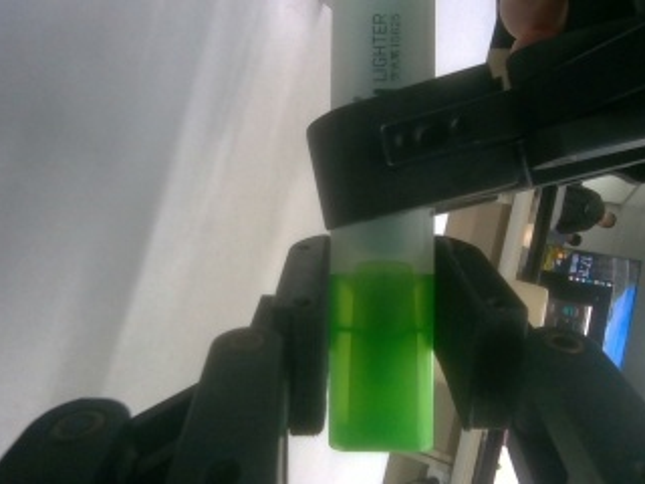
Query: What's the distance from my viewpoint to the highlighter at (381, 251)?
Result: Roughly 8.2 centimetres.
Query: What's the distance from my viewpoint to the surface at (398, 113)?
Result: Roughly 7.2 centimetres.
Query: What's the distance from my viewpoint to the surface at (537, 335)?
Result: Roughly 6.9 centimetres.
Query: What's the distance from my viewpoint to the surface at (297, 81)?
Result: Roughly 16.9 centimetres.
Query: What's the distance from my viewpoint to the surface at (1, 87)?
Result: Roughly 8.0 centimetres.
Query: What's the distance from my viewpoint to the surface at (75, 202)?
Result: Roughly 9.8 centimetres.
